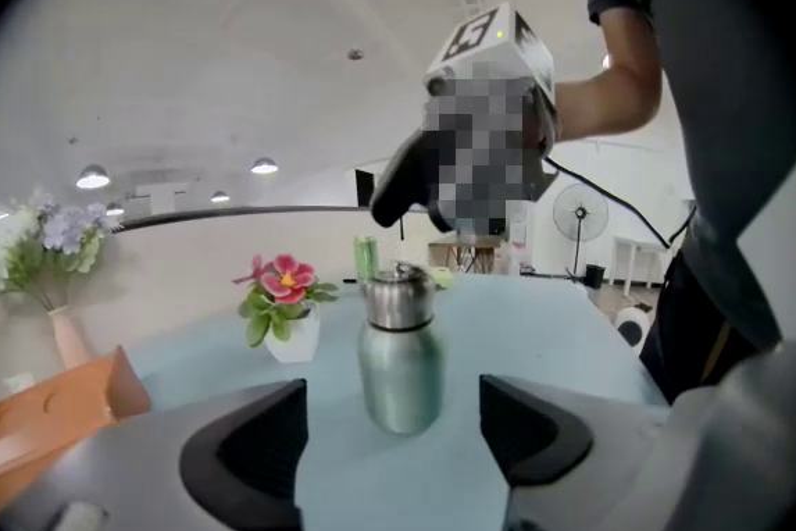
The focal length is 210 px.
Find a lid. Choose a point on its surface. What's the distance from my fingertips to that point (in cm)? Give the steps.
Where the fingertips would meet: pixel (402, 377), depth ≈ 11.0 cm
Lid: pixel (400, 293), depth ≈ 12.9 cm
Ahead = object depth − fingertip depth = 12.9 − 11.0 = 1.9 cm
Right of the fingertips ≈ 0.0 cm
Down from the fingertips ≈ -4.5 cm
Distance = √(ahead² + right² + down²) = √(1.9² + 0.0² + (-4.5)²) = 4.9 cm
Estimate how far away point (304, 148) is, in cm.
394.2
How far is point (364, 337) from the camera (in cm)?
14.9
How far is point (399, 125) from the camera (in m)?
3.336
